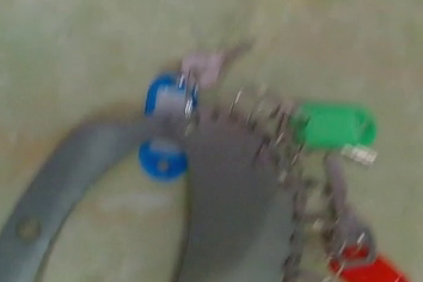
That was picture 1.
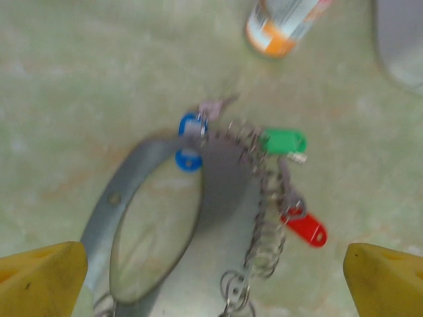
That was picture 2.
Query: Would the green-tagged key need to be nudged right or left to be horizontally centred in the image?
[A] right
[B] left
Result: [B] left
